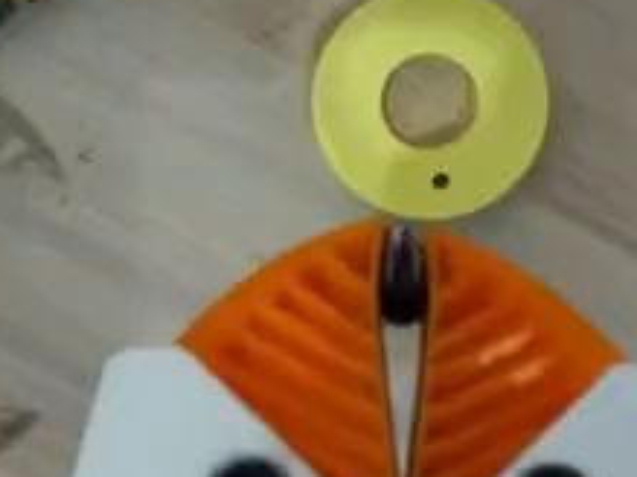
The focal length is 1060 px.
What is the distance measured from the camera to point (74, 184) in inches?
16.95

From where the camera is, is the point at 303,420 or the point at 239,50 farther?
the point at 239,50

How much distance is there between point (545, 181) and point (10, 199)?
8.43 inches

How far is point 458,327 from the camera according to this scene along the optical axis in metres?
0.17

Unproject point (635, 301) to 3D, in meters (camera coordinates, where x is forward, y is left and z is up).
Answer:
(0.424, -0.128, -0.025)

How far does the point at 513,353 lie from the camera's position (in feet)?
0.54

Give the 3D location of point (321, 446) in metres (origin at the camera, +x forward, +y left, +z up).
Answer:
(0.149, -0.001, -0.029)

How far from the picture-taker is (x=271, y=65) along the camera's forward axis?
16.28 inches

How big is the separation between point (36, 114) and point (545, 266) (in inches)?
8.31

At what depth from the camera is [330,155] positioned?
405mm

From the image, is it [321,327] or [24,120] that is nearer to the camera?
[321,327]

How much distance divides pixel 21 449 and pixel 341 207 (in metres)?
0.17

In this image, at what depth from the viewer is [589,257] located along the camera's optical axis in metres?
0.42

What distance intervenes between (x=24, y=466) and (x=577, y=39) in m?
0.29

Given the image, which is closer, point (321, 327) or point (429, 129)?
point (321, 327)

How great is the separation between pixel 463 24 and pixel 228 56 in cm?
9.3

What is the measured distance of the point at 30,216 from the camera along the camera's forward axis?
43.5cm

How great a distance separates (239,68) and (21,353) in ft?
0.49

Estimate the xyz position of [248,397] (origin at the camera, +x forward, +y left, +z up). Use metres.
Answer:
(0.158, 0.010, -0.023)

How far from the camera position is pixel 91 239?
43.5 centimetres

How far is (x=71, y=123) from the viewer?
425mm
